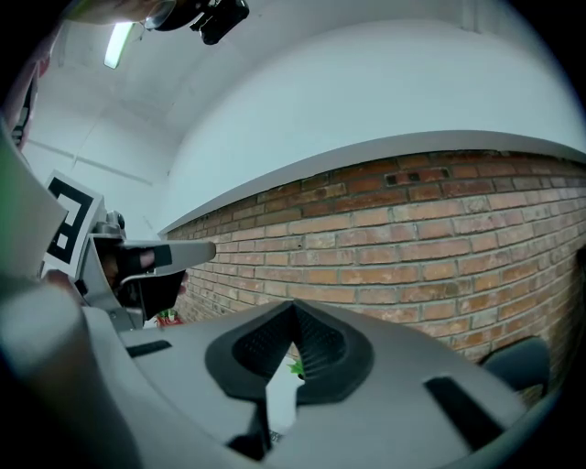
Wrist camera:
Give me the range from the camera to point (369, 251). No need to be exact.
37 centimetres
Which one is more distant from the lens: point (205, 253) or point (329, 234)?
Point (329, 234)
Of point (239, 120) and point (295, 223), which is a longer way from the camera?
Point (239, 120)
How distant is point (239, 120) from point (295, 223)? No need to be exact.
72 centimetres
Need the farther of point (240, 285) and point (302, 241) from the camera.
Point (240, 285)
What distance separates point (205, 253) from point (302, 241)? No need to be exact.
37 centimetres
How much is the distance from point (369, 251) to point (240, 285)? No need to be exact.
56 centimetres
